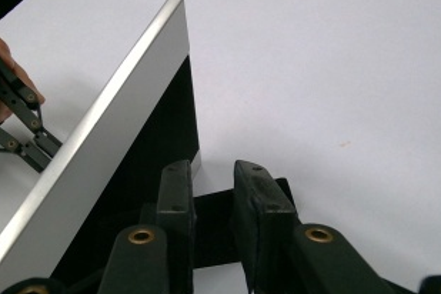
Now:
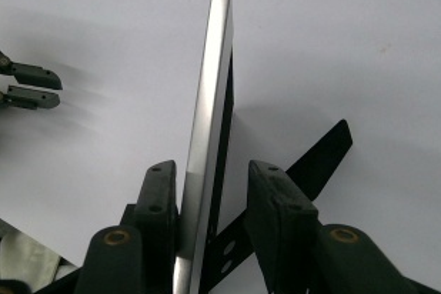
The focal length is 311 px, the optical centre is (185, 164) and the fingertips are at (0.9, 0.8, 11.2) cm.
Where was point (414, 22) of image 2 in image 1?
[373, 129]
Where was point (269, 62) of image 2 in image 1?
[245, 130]
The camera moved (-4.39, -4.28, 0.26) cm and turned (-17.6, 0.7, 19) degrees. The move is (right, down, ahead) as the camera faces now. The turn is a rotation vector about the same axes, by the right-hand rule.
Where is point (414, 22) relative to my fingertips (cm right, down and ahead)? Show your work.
Match in image 1: (373, 129)
Lens distortion: small
Without the rotation = (373, 129) rotated by (17.6, -0.7, -19) degrees = (349, -41)
Shift in x = 349 - 414 = -65 px
Pixels from centre = 349 - 185 = 164 px
Depth = (focal length × move right - pixels from centre × move ahead) / shift = (311 × (-4.39) - 164 × 0.26) / (-65) = (-1365.29 - 42.64) / (-65) = -1407.93 / (-65) = 21.7 cm
Right of the camera ≈ 16.2 cm
Down from the camera ≈ -10.1 cm
From the fingertips = (right, down, depth) - fingertips = (16.2, -10.1, 21.7) - (0.9, 0.8, 11.2) = (15.3, -10.9, 10.5) cm
If I closed now, would that point be between the fingertips? no
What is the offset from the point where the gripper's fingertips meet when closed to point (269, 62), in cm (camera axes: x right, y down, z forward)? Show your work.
Match in image 1: (245, 130)
Lens distortion: small
Without the rotation = (245, 130) rotated by (17.6, -0.7, -19) degrees = (214, 9)
Shift in x = 214 - 269 = -55 px
Pixels from centre = 214 - 185 = 29 px
Depth = (focal length × move right - pixels from centre × move ahead) / shift = (311 × (-4.39) - 29 × 0.26) / (-55) = (-1365.29 - 7.54) / (-55) = -1372.83 / (-55) = 25.0 cm
Right of the camera ≈ 6.8 cm
Down from the camera ≈ -8.4 cm
From the fingertips = (right, down, depth) - fingertips = (6.8, -8.4, 25.0) - (0.9, 0.8, 11.2) = (5.9, -9.2, 13.8) cm
If I closed now, would that point be between the fingertips? no
